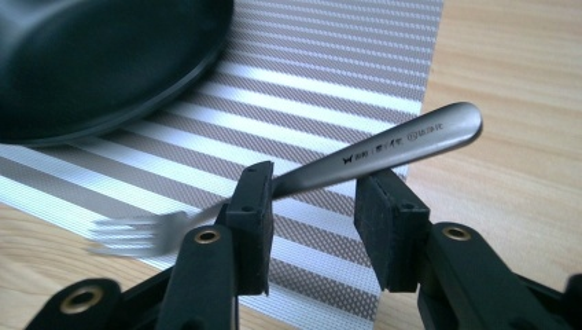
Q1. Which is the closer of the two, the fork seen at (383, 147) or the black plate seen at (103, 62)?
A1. the fork

